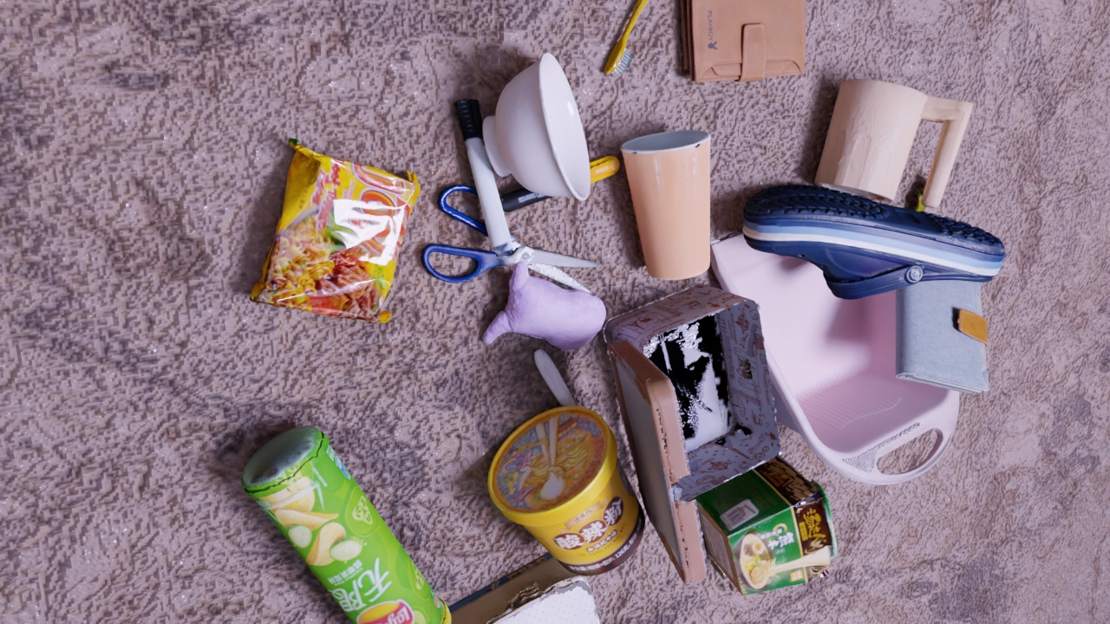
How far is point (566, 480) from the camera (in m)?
0.656
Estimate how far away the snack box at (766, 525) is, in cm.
82.7
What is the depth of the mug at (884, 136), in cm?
78.9
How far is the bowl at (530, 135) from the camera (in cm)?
64.1
